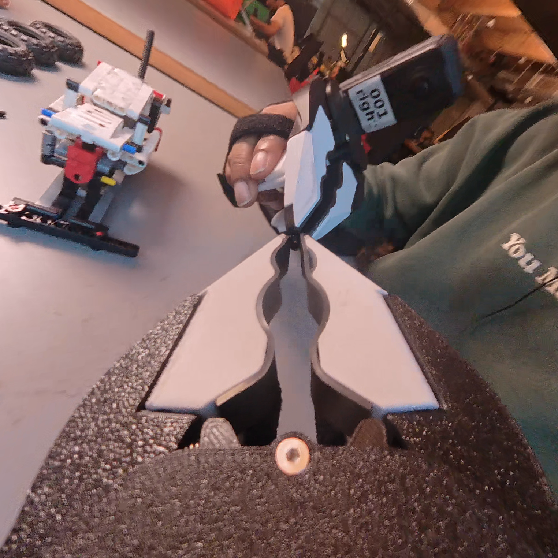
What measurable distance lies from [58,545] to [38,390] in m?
0.145

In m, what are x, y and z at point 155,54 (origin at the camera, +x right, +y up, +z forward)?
(-0.227, 0.424, 0.563)

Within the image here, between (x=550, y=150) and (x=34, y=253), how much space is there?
45.4 cm

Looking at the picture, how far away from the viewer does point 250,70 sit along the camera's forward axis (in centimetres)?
94.9

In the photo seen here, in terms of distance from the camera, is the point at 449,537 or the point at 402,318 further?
the point at 402,318

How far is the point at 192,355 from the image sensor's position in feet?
0.257

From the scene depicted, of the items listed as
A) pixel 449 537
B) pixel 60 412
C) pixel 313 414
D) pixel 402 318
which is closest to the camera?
pixel 449 537

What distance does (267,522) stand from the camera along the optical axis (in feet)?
0.150

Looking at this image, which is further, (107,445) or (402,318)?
(402,318)

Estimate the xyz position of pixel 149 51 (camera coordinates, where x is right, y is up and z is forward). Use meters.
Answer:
(-0.131, 0.235, 0.308)

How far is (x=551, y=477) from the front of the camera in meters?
0.189

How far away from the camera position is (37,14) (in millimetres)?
469

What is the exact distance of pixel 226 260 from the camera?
0.303 m

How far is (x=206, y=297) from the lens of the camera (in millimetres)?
97

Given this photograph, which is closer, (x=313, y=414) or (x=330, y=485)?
(x=330, y=485)

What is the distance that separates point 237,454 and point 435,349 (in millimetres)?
55

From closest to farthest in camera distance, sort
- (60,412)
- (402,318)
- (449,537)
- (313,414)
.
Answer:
(449,537) → (402,318) → (60,412) → (313,414)

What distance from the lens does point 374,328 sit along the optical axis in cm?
8.2

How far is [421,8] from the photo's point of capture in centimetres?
454.9

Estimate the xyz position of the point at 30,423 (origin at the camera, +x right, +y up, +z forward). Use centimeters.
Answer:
(-11.5, -6.8, 15.1)

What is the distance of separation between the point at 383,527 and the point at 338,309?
0.054 metres

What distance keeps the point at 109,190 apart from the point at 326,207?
0.655 feet

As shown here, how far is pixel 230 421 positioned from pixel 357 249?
0.418m
